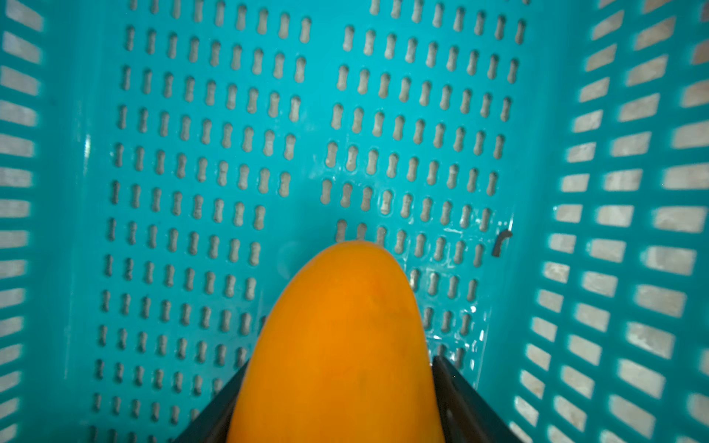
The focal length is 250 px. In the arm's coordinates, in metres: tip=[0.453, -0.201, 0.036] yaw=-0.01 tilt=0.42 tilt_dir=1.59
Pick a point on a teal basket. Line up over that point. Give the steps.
Teal basket: at (218, 137)
Where the gripper would land: (349, 338)
Gap right in the image ≈ -0.057 m
Gap up in the image ≈ 0.086 m
Image right, in the arm's axes = (cos(yaw), sin(yaw)) = (cos(-0.01), sin(-0.01)) = (1.000, -0.010)
Image up, in the arm's axes = (-sin(yaw), cos(yaw)) = (0.010, 1.000)
Move = gap right × image right + gap up × image up = -0.057 × (1.000, -0.010) + 0.086 × (0.010, 1.000) = (-0.056, 0.087) m
Goal = tip + move = (0.453, -0.201) + (-0.056, 0.087) = (0.397, -0.114) m
Distance to move = √((-0.056)² + 0.087²) = 0.103 m
Lined up before moving (within 0.02 m)? 0.103 ≥ 0.02, so no
